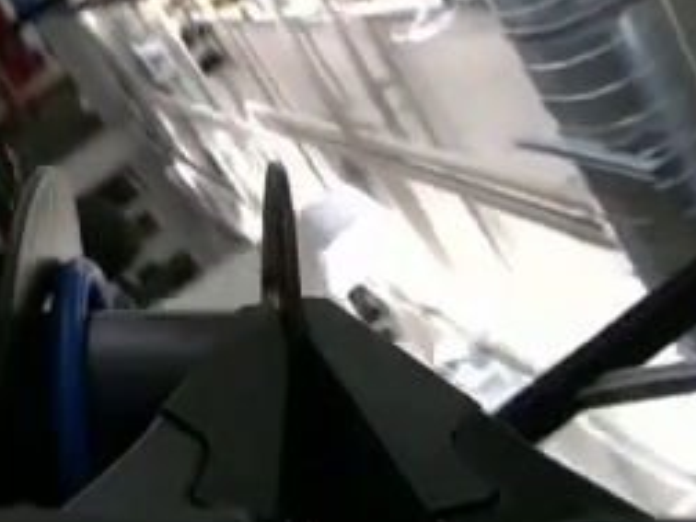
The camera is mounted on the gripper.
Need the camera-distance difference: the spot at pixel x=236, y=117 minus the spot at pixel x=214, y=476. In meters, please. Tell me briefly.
5.733 metres, approximately.
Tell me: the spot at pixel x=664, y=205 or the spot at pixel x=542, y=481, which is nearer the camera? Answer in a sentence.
The spot at pixel x=542, y=481 is nearer the lens.
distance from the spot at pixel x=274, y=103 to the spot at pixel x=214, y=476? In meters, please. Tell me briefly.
About 5.894 metres.
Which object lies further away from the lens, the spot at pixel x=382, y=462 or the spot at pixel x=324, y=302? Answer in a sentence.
The spot at pixel x=324, y=302 is further.
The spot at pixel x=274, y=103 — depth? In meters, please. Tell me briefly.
Around 5.843 metres.
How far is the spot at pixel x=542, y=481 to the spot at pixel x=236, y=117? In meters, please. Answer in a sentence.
They're about 5.858 metres apart.
